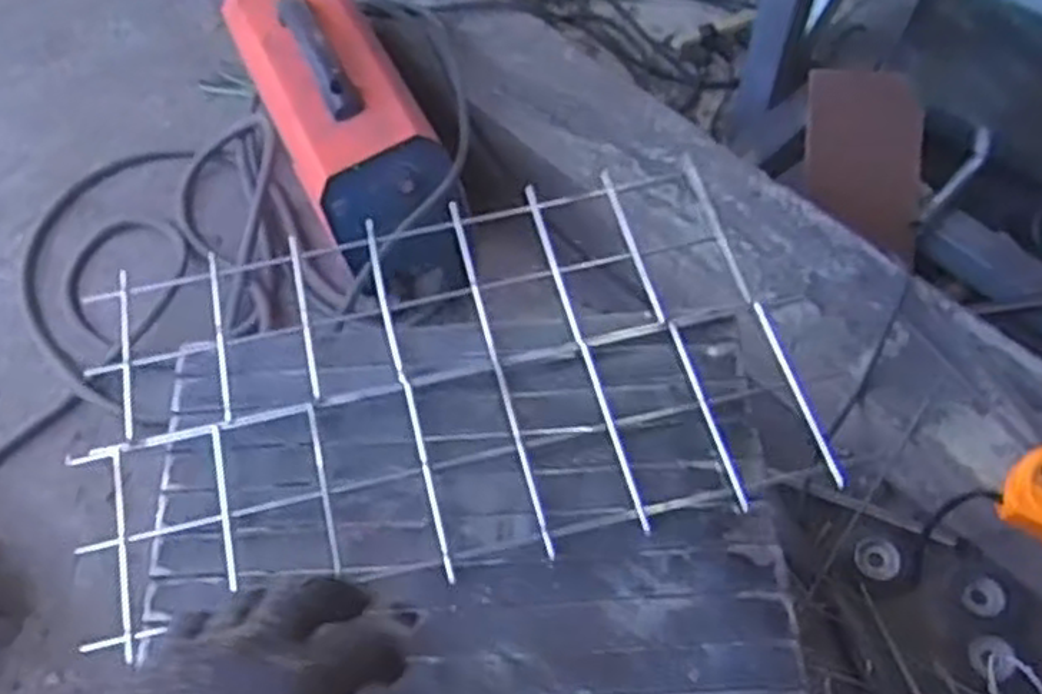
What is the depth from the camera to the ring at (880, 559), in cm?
88.9
